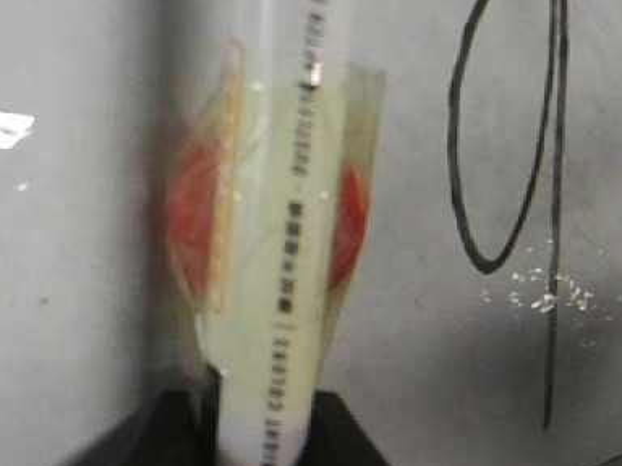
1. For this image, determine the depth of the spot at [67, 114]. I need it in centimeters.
About 11.0 cm.
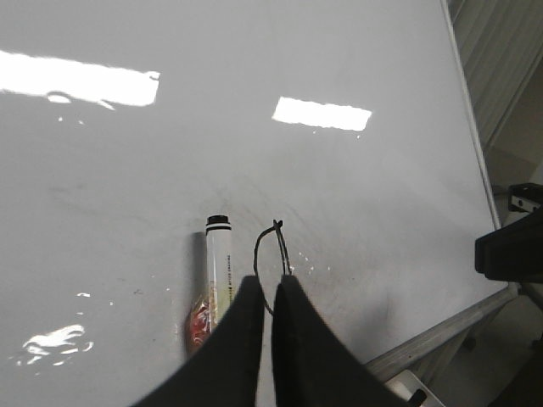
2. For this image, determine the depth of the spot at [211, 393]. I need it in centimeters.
About 6.3 cm.
